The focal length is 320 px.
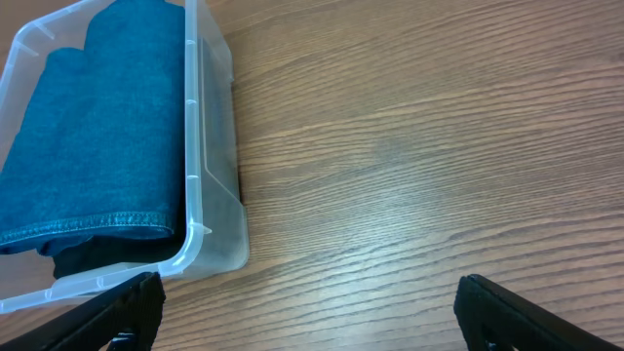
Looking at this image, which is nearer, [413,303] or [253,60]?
[413,303]

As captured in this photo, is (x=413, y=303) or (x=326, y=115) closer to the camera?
(x=413, y=303)

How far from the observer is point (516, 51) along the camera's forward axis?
377 mm

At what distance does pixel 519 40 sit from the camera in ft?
1.253

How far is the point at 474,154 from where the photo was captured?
1.127 ft

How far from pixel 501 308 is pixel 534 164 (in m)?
0.314

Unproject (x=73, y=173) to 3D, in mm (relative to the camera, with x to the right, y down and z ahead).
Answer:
(-227, -1, 302)

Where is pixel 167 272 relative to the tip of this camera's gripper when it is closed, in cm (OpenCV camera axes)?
(-11.0, 4.2, 15.0)

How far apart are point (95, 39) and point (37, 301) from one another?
288 millimetres

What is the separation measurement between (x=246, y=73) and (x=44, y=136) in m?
0.264

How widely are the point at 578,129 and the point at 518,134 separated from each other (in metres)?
0.056

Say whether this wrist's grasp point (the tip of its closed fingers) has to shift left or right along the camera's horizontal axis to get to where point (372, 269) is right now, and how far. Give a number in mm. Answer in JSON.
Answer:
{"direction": "right", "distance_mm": 66}

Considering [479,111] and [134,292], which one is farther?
[479,111]

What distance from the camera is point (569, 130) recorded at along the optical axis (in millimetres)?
327

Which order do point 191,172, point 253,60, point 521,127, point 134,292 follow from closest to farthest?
point 134,292
point 191,172
point 521,127
point 253,60

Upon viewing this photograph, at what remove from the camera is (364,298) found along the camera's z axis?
0.318 m

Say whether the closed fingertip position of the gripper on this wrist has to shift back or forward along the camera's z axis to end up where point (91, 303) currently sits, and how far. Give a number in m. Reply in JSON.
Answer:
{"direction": "back", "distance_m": 0.022}

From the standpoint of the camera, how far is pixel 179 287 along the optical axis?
1.230ft

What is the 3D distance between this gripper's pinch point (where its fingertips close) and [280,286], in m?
0.266

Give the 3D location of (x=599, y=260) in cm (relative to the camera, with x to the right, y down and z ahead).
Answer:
(25.8, 7.7, 27.8)

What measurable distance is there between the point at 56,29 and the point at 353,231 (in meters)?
0.496

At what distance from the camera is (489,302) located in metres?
0.078

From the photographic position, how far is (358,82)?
421 millimetres

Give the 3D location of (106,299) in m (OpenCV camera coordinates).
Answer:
(-0.047, 0.029, 0.072)

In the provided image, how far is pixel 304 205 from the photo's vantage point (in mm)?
373

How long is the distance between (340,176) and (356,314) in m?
0.150

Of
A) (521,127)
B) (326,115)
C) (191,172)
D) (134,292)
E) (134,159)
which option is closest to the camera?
(134,292)
